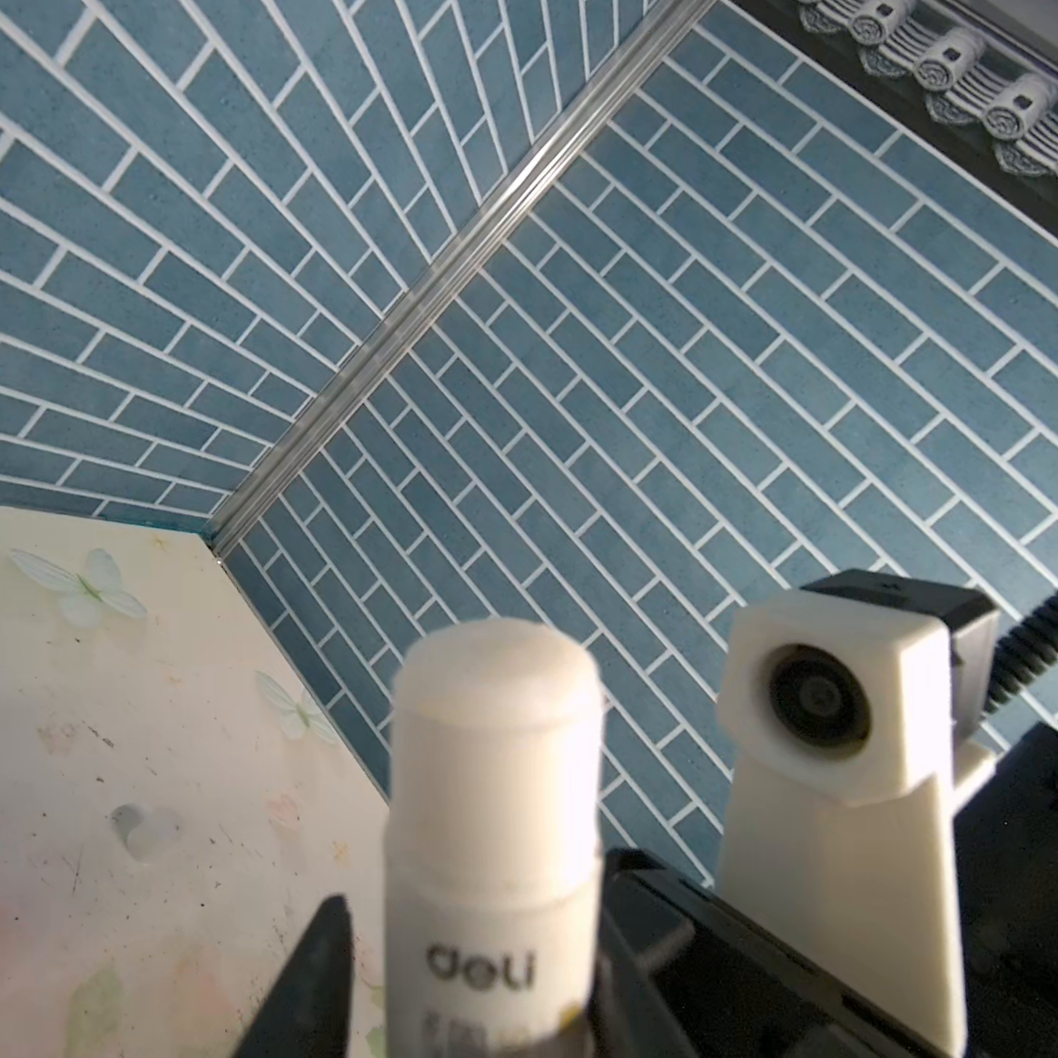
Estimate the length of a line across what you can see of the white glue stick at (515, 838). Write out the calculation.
Real size ≈ 2.6 cm
Edge pixels: (385, 837), (598, 840)
Size in the image = sqrt((598 - 385)^2 + (840 - 837)^2) = 213 px
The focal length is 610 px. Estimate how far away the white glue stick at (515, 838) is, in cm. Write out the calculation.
Distance = focal length * real size / size in the image = 610 * 2.6 / 213 = 7.4 cm
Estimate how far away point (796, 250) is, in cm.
63.6
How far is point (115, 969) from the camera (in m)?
0.345
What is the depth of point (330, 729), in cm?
68.8
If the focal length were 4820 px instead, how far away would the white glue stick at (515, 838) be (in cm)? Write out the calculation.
Distance = focal length * real size / size in the image = 4820 * 2.6 / 213 = 58.8 cm
